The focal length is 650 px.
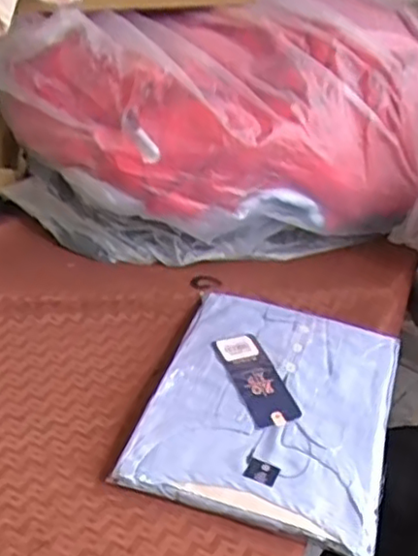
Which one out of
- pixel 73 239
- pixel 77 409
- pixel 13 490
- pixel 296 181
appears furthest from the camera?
pixel 73 239

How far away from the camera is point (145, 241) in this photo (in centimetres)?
75.9

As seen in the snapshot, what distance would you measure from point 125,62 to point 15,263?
0.259 m

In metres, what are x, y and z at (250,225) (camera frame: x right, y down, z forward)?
(0.046, -0.058, 0.726)

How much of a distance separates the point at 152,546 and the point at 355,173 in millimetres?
453

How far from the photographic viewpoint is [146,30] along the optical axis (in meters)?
0.711

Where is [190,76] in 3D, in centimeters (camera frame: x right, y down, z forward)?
(-1.8, -20.4, 67.5)

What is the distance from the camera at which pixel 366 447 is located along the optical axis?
0.559 m

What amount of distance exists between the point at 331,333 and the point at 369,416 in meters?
0.108

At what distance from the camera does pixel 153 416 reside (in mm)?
568

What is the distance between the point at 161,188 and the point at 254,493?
32.2 cm

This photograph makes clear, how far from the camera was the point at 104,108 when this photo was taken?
0.682 m

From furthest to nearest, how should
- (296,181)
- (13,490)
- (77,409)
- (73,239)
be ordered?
(73,239) > (296,181) > (77,409) > (13,490)

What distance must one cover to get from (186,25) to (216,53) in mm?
56

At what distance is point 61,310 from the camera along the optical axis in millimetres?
706

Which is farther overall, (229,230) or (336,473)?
(229,230)

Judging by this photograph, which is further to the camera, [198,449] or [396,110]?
[396,110]

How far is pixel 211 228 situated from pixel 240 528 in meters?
0.338

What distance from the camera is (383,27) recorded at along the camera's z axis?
0.799 m

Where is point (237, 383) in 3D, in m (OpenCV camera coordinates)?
(0.026, 0.098, 0.601)

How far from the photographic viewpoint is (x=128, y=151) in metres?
0.652

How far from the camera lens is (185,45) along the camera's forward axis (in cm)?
71.0

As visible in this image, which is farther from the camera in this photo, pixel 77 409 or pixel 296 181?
pixel 296 181
